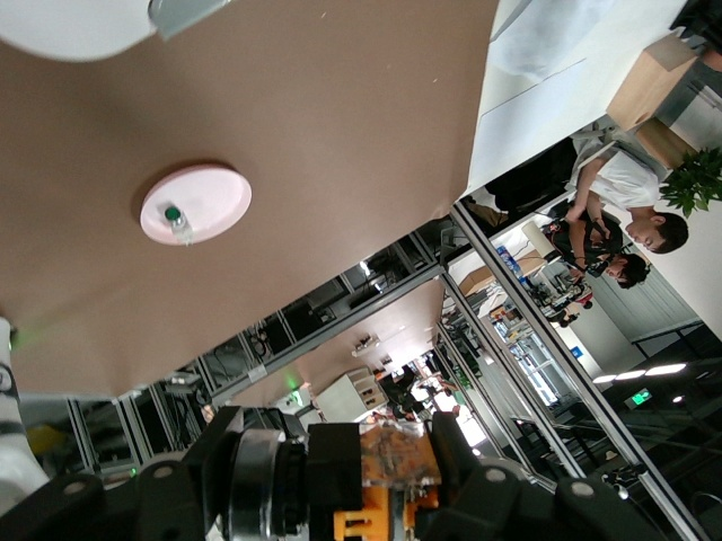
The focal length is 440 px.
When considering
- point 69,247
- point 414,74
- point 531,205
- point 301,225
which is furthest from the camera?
point 531,205

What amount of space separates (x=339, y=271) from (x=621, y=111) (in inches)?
38.72

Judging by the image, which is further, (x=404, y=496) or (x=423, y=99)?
(x=423, y=99)

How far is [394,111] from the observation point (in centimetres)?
80.3

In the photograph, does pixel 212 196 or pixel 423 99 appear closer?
pixel 212 196

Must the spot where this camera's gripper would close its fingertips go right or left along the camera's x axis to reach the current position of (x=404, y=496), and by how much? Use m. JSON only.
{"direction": "right", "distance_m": 0.022}

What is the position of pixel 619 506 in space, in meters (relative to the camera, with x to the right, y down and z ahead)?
(0.058, 0.052, 0.098)

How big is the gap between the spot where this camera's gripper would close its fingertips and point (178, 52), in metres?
0.507

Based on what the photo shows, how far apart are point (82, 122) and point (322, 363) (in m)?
1.928

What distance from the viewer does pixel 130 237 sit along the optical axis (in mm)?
722

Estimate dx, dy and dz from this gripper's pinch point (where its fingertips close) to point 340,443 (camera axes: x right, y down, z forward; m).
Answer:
(0.002, -0.008, -0.024)

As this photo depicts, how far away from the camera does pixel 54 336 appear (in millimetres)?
851

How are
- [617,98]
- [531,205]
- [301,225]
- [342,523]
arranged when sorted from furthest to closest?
[531,205] → [617,98] → [301,225] → [342,523]

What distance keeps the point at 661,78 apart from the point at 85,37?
1336 mm

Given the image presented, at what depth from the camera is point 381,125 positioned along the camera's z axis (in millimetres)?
822

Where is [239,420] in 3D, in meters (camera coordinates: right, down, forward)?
(-0.044, 0.051, 0.152)

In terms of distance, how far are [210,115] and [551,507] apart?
62.1 centimetres

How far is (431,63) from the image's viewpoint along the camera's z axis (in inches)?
29.27

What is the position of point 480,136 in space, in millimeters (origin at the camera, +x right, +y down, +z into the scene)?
(284, -342, 1075)

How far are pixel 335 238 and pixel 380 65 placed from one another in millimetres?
509

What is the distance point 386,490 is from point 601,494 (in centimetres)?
5.6

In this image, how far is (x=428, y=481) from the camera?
5.05 inches

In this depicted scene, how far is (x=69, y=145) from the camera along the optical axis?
1.732 feet

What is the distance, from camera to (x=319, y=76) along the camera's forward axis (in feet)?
2.098

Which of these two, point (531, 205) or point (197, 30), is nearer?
point (197, 30)

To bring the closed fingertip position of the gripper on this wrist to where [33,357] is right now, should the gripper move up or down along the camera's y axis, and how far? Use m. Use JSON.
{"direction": "down", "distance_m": 0.104}

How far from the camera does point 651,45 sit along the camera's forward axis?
44.30 inches
